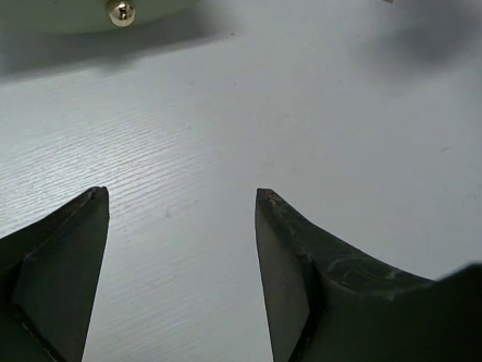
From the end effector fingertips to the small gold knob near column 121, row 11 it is 211 millimeters.
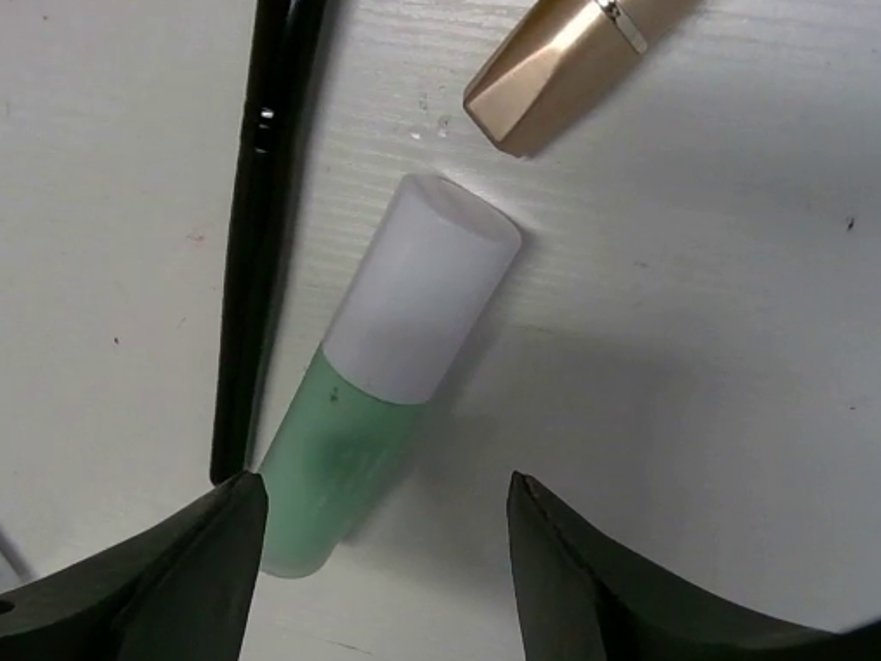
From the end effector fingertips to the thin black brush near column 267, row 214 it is 75 millimeters.
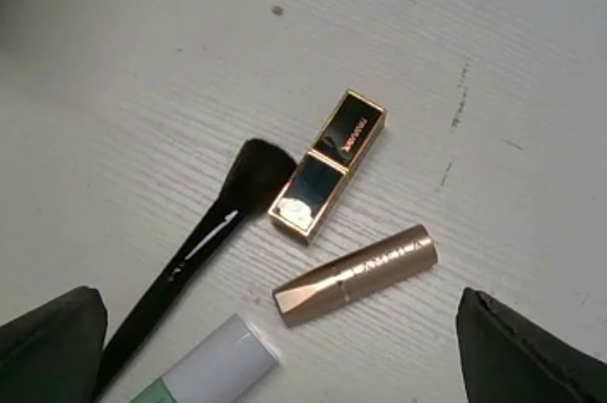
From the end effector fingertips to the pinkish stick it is 170 millimeters.
